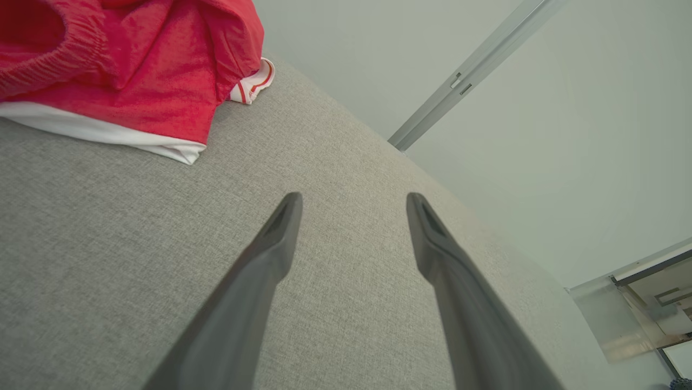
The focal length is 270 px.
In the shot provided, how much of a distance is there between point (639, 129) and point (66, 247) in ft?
3.614

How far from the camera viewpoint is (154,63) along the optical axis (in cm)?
16.3

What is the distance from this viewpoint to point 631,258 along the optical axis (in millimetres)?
925

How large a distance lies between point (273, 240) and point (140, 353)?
111 mm

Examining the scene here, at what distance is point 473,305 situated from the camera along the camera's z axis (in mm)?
62

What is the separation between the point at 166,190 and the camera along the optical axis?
0.559ft

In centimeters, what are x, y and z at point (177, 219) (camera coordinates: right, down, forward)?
(-10.7, 2.1, 16.5)

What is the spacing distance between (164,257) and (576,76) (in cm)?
88.6

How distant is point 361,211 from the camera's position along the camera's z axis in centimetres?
27.4

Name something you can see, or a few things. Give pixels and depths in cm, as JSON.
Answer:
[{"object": "garment", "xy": [124, 70], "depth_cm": 15.5}]

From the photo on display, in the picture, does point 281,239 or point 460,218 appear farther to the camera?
point 460,218

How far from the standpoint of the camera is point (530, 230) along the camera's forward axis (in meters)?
0.922

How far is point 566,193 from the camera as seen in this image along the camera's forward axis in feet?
2.685

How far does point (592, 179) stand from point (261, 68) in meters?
0.982

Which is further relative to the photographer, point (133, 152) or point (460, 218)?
point (460, 218)

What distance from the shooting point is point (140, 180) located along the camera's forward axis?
0.539 feet

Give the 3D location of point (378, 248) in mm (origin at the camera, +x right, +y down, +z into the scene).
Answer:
(32, 60, 256)
